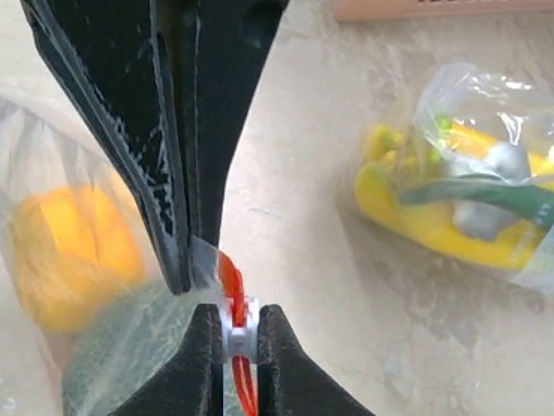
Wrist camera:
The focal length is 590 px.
- the spot at pixel (250, 247) distance from lens: 496 mm.
- the spot at pixel (211, 11) camera range: 100 mm.
- the spot at pixel (448, 307) distance to camera: 528 mm.
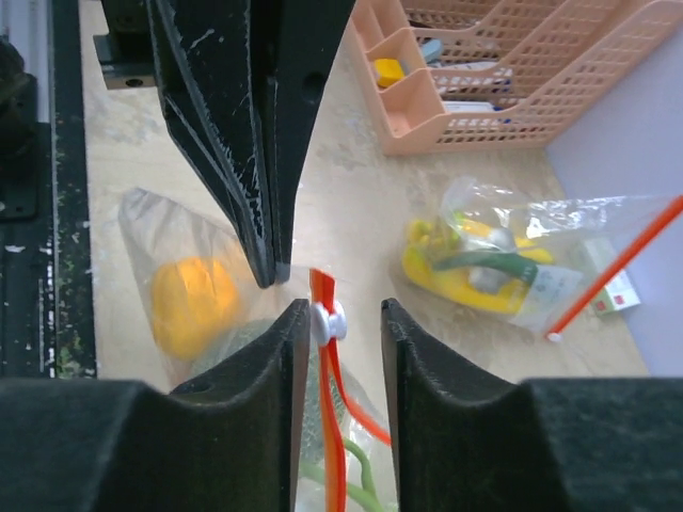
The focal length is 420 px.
- the spot at pixel (257, 129) distance from lens: 129 mm.
- the spot at pixel (409, 166) camera range: 633 mm.
- the spot at pixel (312, 45) distance to camera: 116 mm.
